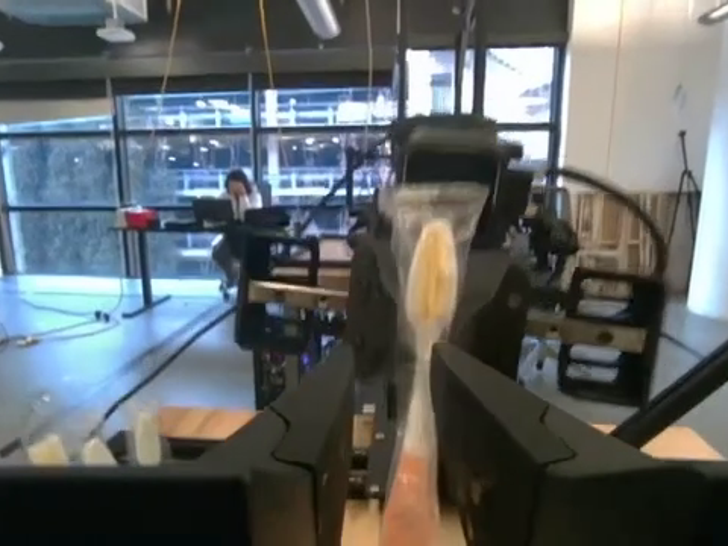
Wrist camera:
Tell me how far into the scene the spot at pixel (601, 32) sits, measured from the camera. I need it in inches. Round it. 152 in
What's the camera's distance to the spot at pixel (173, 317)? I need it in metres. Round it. 4.05 m
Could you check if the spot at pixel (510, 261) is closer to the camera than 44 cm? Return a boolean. true
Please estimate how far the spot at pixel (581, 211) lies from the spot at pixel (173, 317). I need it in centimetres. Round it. 352 cm
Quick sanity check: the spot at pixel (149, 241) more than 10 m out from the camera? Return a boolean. false
